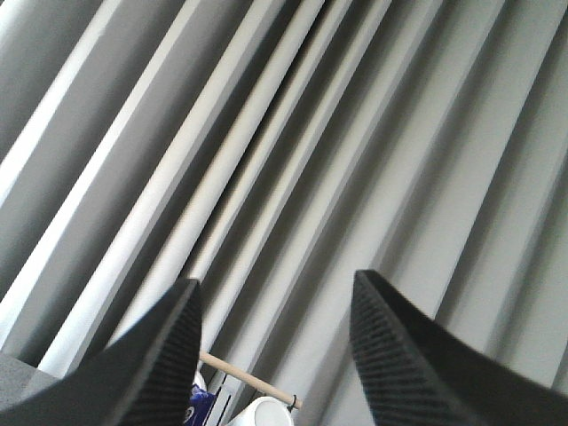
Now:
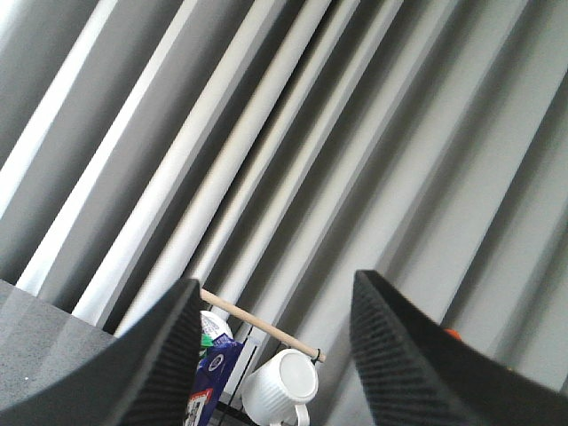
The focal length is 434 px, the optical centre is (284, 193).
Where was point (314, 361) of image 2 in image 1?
[290, 408]
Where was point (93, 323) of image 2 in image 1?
[62, 373]
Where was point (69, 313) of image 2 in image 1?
[35, 367]
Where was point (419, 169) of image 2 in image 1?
[388, 208]
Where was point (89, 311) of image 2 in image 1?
[55, 365]
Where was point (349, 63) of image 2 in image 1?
[317, 108]
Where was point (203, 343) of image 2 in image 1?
hidden
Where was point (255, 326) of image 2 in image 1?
[229, 374]
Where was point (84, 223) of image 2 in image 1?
[52, 271]
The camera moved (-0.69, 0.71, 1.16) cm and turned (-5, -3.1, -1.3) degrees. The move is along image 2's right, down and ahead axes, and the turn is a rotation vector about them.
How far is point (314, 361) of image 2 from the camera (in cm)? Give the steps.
Same point in image 1: (290, 408)
Lens distortion: small
With the camera's turn undone = (290, 408) rotated by (5, 3.1, 1.3) degrees = (309, 363)
Shift in x = 309 - 314 = -5 px, too small to triangulate
Estimated depth: about 67.9 cm
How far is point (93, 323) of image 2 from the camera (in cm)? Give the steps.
Same point in image 1: (62, 373)
Lens distortion: small
With the camera's turn undone = (62, 373) rotated by (5, 3.1, 1.3) degrees = (94, 322)
Shift in x = 94 - 93 = 1 px, too small to triangulate
Estimated depth: about 77.9 cm
